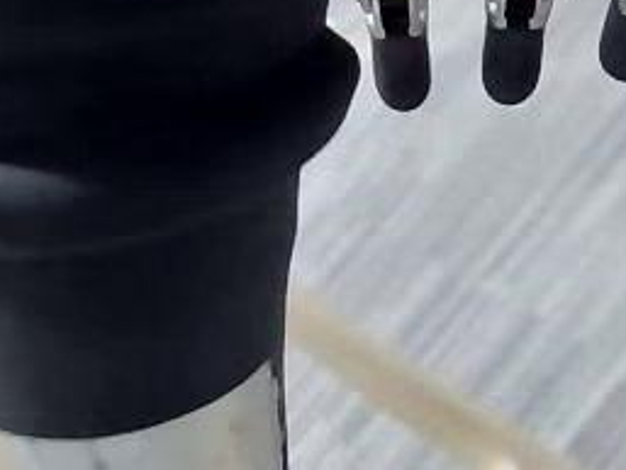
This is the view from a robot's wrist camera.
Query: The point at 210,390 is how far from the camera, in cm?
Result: roughly 6.3 cm
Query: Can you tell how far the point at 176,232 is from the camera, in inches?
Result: roughly 2.1 in
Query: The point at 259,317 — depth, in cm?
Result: roughly 6.3 cm
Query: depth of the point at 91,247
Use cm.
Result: roughly 5.2 cm
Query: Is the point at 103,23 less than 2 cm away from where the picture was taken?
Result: no
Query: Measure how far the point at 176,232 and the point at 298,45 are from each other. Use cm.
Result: roughly 1.6 cm
